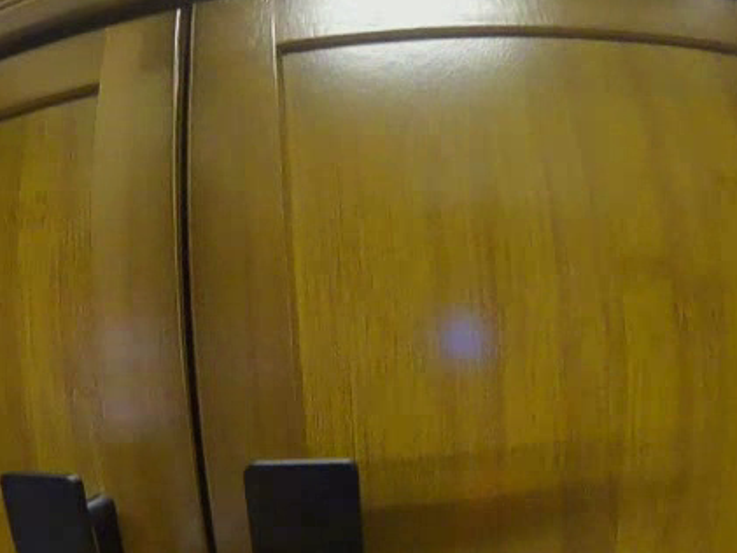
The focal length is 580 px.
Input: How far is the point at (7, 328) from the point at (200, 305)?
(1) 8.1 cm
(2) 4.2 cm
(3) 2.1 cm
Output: 1
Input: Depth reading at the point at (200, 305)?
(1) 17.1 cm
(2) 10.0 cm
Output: 1
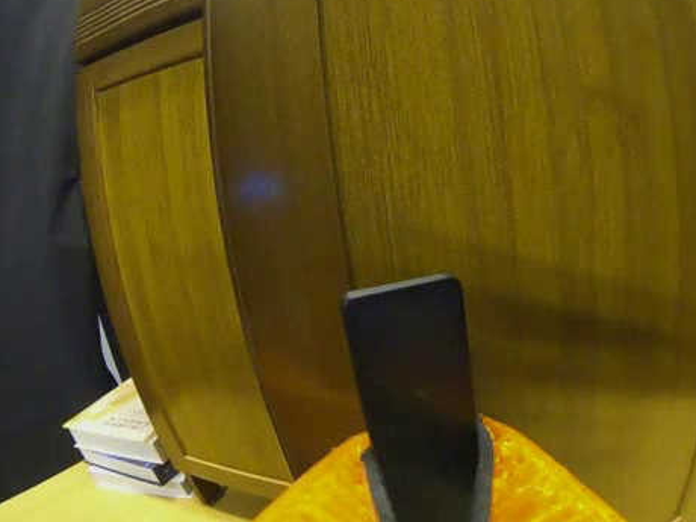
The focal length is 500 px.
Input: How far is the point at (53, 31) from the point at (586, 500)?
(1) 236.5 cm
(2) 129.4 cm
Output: 2
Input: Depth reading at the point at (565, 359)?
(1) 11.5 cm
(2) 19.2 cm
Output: 2
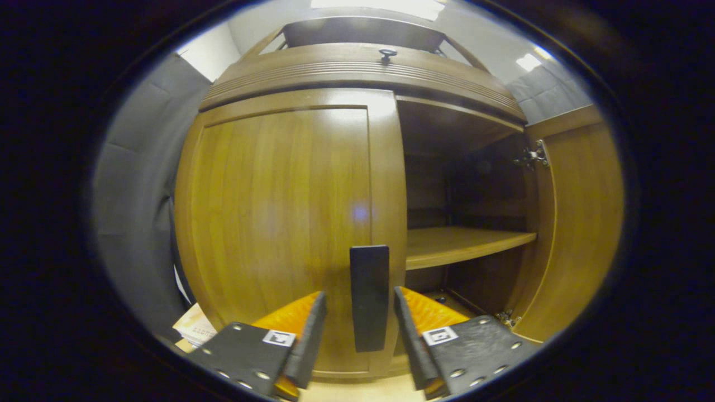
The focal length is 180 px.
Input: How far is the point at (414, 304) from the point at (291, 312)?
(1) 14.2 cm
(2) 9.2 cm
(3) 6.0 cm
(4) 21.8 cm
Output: 2
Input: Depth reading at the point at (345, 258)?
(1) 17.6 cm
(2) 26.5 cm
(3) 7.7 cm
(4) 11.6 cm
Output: 1
